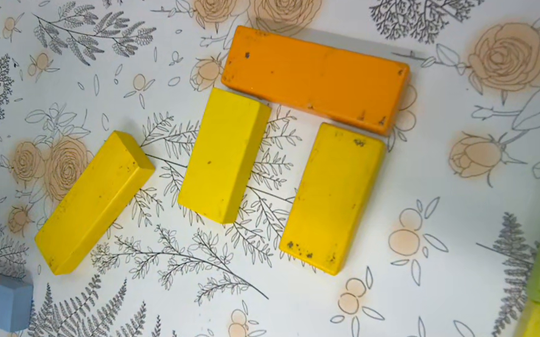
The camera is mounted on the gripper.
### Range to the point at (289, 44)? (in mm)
200 mm

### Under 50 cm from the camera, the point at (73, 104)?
yes

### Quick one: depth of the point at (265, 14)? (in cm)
22.2 cm

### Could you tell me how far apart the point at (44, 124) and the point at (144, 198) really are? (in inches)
3.9 in

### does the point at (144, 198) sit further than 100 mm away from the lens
yes

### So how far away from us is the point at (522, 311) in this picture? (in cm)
16.9 cm

